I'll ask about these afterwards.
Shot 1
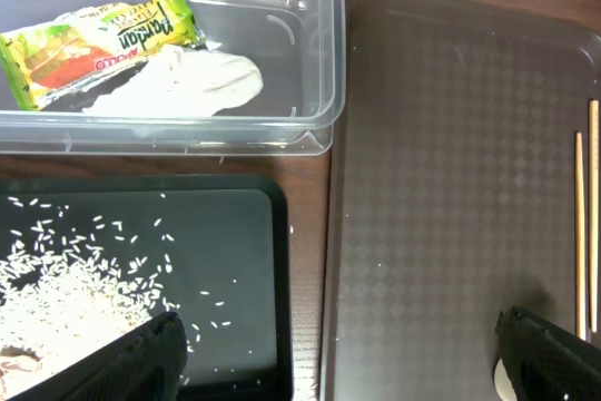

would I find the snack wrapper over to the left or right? left
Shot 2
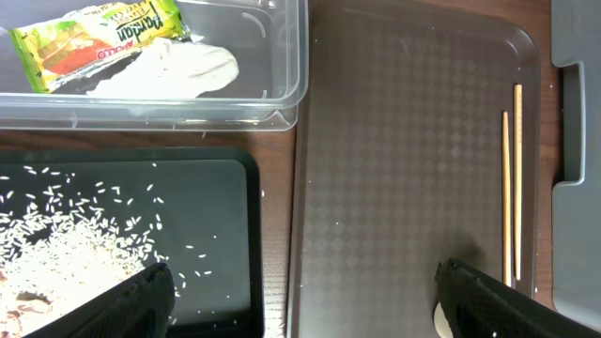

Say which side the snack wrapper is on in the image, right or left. left
